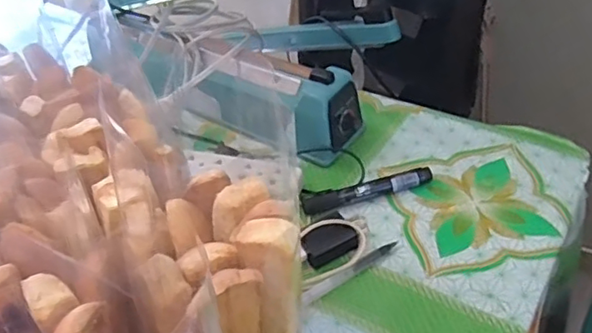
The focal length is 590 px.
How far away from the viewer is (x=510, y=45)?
118.4cm

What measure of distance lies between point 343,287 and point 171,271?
0.637 feet

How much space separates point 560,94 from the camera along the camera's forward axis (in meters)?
1.201

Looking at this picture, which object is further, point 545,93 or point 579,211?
point 545,93

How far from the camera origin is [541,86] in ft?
3.969

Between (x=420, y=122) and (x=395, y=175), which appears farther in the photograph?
(x=420, y=122)

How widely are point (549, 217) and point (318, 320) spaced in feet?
0.780

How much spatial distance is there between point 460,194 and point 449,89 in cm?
34.8

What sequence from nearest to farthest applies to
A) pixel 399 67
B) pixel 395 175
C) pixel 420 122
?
pixel 395 175 → pixel 420 122 → pixel 399 67

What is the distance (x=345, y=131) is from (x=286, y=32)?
343mm

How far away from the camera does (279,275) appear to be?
0.376 metres

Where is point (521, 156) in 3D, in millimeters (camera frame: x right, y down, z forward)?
(231, -12, 621)

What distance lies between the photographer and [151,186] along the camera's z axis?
44.6 cm

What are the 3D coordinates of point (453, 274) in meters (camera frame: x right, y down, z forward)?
(0.133, 0.091, 0.518)

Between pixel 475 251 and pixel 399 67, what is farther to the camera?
pixel 399 67

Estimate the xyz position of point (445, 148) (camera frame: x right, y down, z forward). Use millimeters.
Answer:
(159, -20, 642)

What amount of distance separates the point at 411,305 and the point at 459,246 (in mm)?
80

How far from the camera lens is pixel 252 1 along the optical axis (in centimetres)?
132.3

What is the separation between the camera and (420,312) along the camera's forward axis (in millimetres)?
490

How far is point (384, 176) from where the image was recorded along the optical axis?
2.006 ft

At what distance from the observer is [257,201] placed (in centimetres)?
39.4

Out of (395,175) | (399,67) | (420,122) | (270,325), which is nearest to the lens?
(270,325)

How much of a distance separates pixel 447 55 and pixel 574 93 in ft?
1.504
